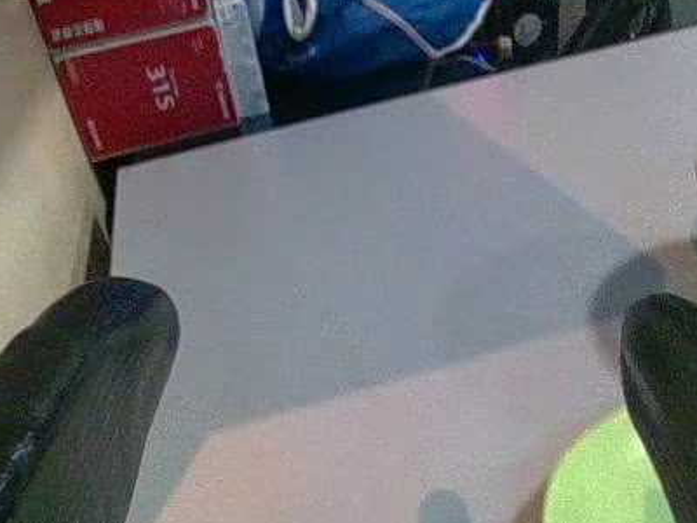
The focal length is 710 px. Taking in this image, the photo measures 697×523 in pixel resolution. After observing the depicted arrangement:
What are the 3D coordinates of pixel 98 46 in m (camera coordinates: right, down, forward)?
(-0.227, -0.196, 0.642)

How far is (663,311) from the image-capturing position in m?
0.093

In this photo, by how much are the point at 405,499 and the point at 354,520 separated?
0.020m

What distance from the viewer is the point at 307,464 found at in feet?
0.966

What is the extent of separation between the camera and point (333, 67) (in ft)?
2.514

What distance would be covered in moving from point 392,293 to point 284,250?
0.311 feet

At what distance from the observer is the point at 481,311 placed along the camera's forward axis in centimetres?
36.3

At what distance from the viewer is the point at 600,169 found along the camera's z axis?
475 millimetres

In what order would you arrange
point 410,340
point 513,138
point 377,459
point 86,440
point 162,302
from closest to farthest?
1. point 86,440
2. point 162,302
3. point 377,459
4. point 410,340
5. point 513,138

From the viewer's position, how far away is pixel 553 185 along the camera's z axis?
46.7 cm

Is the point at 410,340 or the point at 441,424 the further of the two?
the point at 410,340

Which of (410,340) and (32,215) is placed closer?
(410,340)

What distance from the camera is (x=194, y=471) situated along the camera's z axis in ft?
0.989

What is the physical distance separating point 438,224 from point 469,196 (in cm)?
4.1

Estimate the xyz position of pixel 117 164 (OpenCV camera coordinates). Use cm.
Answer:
(-22.4, -9.4, 68.9)

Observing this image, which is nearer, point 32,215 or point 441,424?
point 441,424

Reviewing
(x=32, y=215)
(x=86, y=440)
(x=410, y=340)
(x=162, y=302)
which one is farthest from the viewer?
(x=32, y=215)

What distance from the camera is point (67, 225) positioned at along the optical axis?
53.1 centimetres

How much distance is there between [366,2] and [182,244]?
0.389 m

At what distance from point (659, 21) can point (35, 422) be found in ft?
3.022

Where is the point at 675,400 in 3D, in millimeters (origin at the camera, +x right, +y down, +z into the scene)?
(40, 17, 88)

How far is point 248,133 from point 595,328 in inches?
18.36

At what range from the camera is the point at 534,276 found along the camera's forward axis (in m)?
0.381
